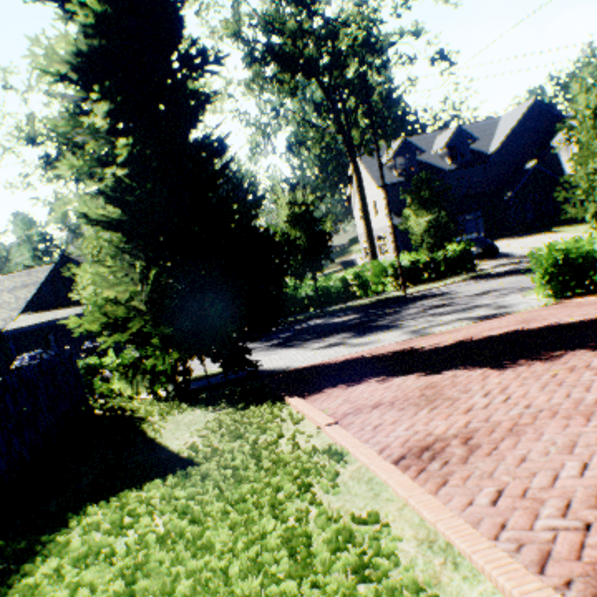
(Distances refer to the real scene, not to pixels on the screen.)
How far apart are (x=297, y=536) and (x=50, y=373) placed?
692 centimetres

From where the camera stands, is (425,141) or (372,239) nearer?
(372,239)

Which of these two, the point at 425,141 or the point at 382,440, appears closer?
the point at 382,440

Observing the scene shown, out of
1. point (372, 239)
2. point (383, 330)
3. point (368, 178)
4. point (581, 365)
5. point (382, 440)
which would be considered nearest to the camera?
point (382, 440)

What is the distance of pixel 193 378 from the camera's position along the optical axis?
61.2 ft

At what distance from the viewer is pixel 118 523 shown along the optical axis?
15.6 ft

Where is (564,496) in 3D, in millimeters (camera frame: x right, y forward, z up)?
(1930, 3807, -1459)

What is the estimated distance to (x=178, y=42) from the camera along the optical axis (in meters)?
14.1

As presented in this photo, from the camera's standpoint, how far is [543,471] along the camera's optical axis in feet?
14.1

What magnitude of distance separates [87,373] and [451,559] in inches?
564

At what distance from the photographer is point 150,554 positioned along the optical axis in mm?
3988

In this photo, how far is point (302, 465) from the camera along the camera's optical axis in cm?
564

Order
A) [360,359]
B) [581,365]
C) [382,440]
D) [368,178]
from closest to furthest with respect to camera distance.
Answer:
[382,440]
[581,365]
[360,359]
[368,178]

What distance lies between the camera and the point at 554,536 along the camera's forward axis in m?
3.32

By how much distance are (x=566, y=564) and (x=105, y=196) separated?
1346 centimetres

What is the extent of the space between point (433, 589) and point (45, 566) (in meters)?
3.17

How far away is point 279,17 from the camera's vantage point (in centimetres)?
3205

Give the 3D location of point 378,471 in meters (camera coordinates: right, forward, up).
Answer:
(0.76, 4.92, -1.67)

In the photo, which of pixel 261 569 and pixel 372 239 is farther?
pixel 372 239

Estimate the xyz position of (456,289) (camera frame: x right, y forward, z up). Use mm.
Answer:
(8116, 28076, 267)

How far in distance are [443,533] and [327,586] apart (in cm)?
97

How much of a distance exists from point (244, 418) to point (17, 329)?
105 ft

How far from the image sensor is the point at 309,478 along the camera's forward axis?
199 inches
